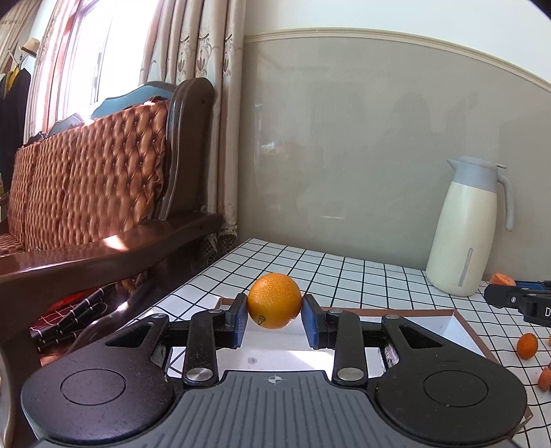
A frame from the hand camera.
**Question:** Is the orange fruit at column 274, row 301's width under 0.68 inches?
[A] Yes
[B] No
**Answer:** B

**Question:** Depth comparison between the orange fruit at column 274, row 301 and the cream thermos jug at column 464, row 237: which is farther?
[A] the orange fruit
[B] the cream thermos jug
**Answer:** B

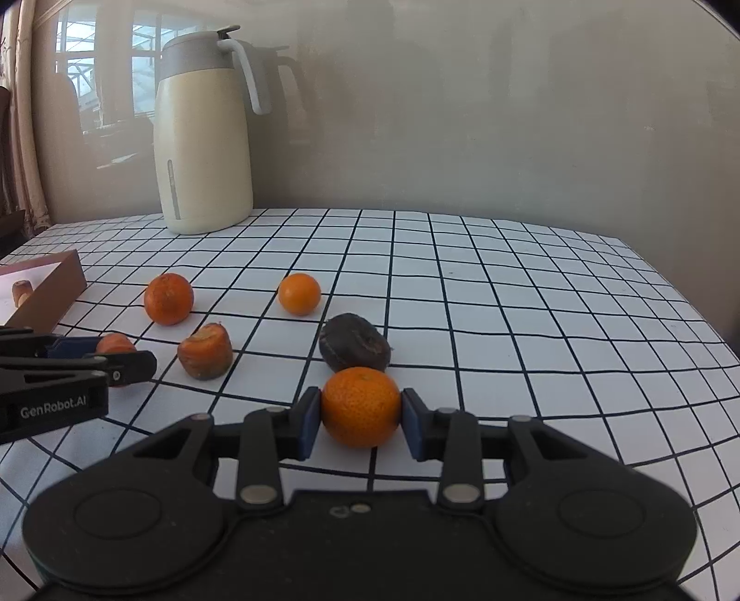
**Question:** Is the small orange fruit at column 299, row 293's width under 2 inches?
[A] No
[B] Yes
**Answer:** B

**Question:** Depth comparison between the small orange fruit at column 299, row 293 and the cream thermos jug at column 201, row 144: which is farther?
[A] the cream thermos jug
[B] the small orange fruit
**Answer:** A

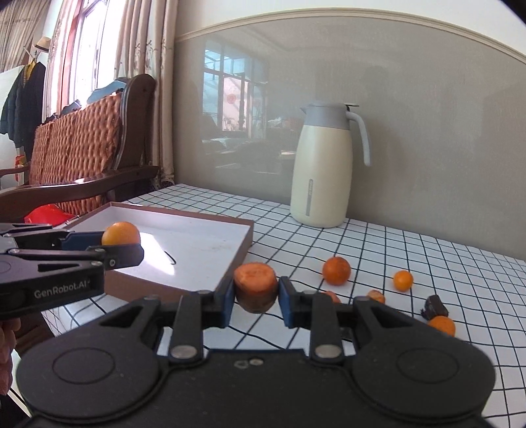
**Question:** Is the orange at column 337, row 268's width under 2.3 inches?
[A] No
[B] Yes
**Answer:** B

